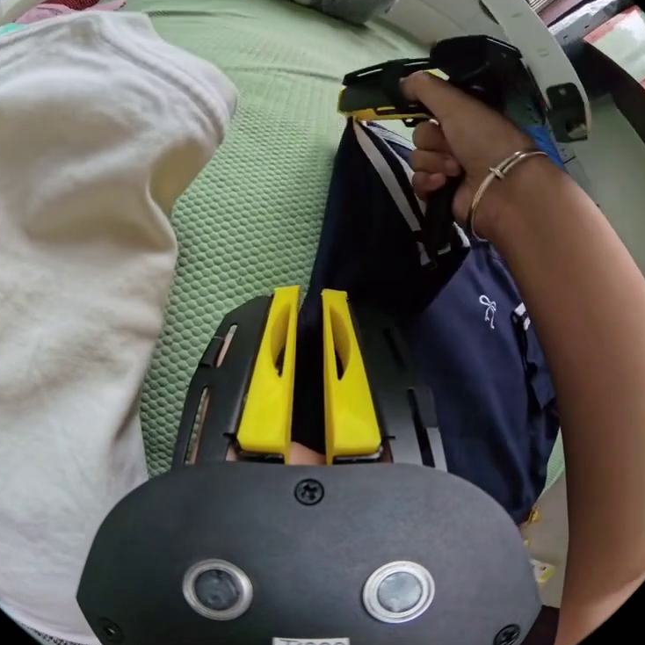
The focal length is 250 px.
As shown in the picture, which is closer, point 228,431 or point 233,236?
point 228,431

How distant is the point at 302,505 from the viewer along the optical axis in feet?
0.155

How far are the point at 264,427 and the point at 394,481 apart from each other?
0.127 feet

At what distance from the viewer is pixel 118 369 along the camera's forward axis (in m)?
0.067

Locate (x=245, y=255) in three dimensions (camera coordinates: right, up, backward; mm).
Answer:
(-61, 52, -184)

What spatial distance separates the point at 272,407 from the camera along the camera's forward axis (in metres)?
0.073

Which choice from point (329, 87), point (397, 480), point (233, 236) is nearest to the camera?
point (397, 480)

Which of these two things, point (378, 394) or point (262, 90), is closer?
point (378, 394)

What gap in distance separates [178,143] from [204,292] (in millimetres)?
121

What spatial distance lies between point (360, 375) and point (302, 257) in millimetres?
143

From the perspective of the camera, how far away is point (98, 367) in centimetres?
6.2

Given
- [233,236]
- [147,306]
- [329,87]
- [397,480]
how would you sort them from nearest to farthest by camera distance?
[397,480], [147,306], [233,236], [329,87]

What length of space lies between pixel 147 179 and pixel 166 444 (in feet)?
0.568

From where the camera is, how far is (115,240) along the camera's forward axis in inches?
2.41

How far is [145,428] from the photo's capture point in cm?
14.2

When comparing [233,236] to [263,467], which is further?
[233,236]

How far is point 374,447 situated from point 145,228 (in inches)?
4.02

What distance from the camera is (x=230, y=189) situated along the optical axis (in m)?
0.183

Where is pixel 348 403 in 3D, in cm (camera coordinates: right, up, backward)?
(0.8, -2.6, -7.6)

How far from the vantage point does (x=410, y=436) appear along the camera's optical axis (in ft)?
0.221

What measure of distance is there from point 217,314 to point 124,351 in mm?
104

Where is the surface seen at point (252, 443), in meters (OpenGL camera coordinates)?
(-0.019, -0.034, -0.064)

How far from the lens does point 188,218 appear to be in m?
0.167
